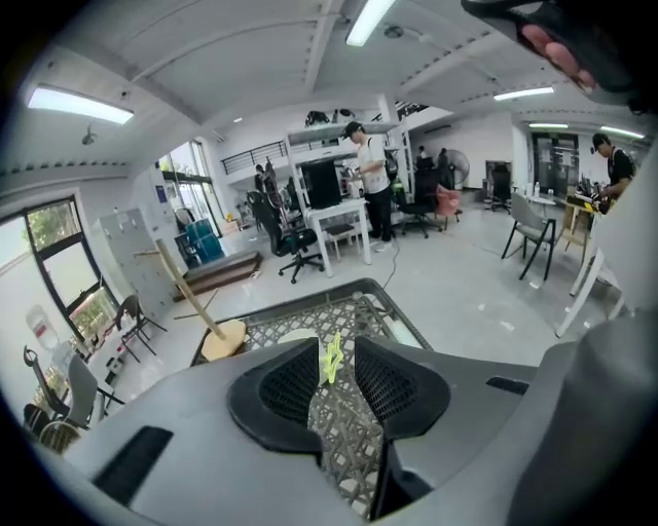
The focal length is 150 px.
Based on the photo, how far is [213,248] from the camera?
314.3 cm

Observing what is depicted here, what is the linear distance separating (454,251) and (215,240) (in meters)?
4.566

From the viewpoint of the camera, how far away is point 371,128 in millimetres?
2089

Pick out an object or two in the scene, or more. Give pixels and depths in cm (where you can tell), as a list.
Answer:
- star stick (332, 360): 31.3 cm
- cup (293, 335)

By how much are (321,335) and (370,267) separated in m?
1.532

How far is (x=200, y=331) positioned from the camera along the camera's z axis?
1.391m

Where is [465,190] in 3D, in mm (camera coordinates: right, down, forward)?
(4714, -2544, 4228)

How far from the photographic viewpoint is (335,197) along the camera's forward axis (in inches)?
63.32

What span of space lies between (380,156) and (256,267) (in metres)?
2.396

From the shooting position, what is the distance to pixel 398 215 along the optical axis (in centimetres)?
277.7

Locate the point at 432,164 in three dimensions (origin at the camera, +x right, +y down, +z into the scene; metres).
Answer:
(1.572, -1.532, 1.961)

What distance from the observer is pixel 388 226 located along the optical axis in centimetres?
204.6

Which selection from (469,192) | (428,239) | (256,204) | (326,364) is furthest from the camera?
(469,192)

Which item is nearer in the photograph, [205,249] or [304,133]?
[304,133]

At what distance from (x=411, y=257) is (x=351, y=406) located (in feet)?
6.204

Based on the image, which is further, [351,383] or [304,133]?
[304,133]

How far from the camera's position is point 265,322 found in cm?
45.7

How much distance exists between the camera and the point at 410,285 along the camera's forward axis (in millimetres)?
1410
